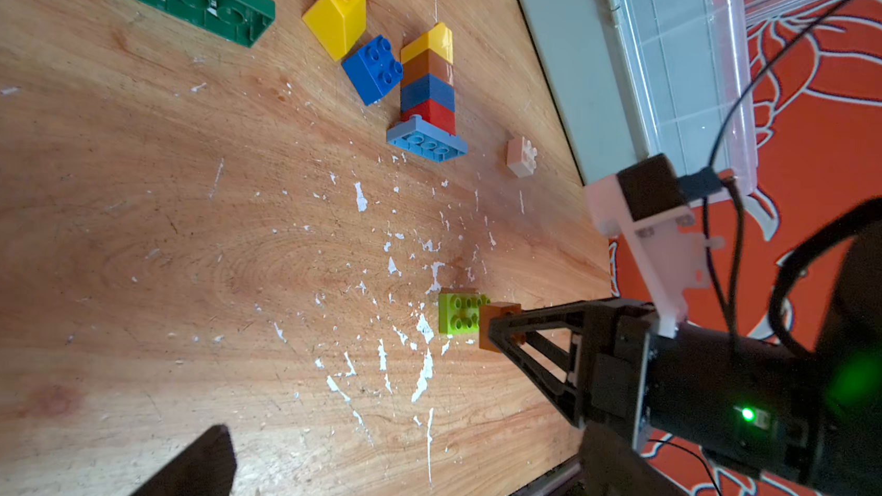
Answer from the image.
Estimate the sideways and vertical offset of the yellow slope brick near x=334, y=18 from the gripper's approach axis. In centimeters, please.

left: 4.3 cm, up: 10.6 cm

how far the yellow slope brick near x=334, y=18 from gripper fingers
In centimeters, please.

approximately 22.1 cm

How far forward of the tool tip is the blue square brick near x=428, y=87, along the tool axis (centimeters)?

approximately 22.4 cm

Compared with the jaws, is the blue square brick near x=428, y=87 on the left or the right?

right

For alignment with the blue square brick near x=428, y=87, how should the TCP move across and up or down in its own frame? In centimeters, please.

right: 1.9 cm, up: 6.5 cm

